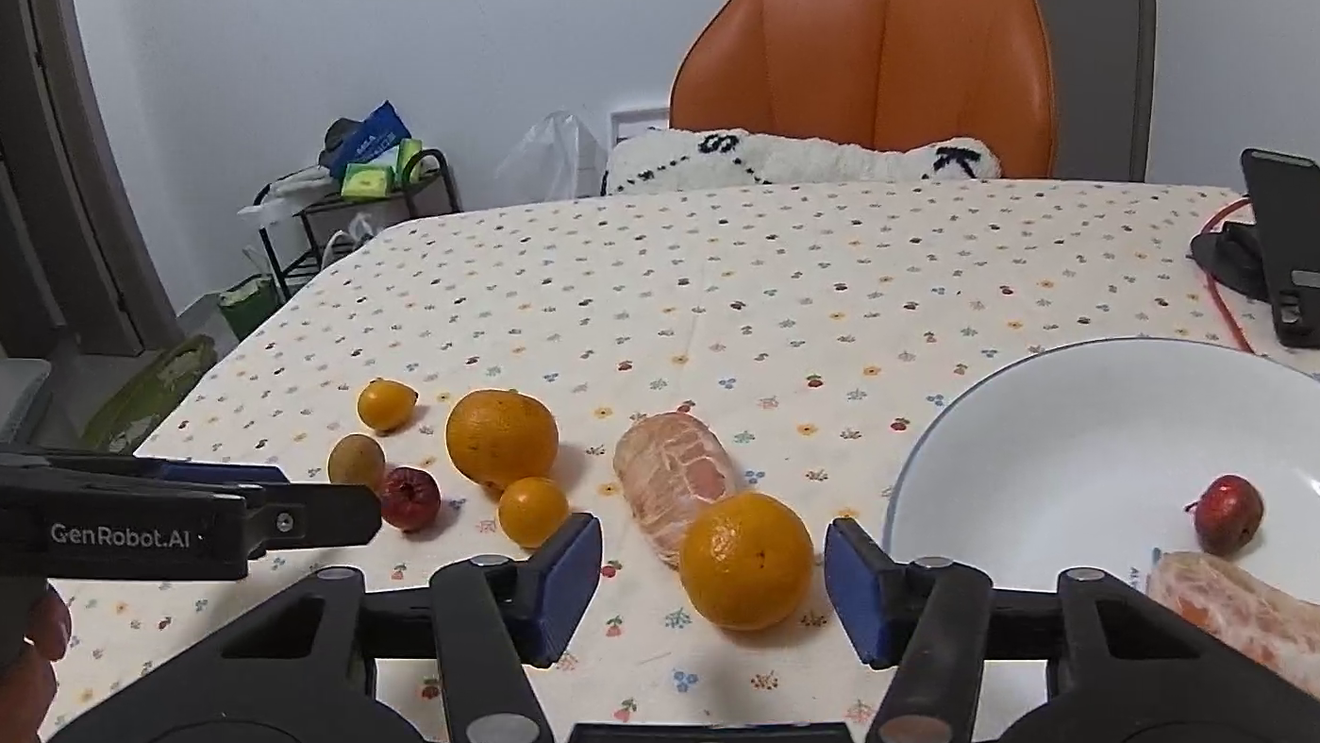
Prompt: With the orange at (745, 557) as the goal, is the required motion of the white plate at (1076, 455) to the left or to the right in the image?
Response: left

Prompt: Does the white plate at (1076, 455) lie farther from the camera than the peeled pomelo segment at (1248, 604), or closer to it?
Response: farther

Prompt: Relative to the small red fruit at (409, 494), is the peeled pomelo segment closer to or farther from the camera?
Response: closer

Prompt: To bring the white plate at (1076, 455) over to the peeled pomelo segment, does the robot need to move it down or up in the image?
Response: down

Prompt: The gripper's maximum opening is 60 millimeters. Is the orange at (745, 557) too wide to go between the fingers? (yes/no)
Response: no

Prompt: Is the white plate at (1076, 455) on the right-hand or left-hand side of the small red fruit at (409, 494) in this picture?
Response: right

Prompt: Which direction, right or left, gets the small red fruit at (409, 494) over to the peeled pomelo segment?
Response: right

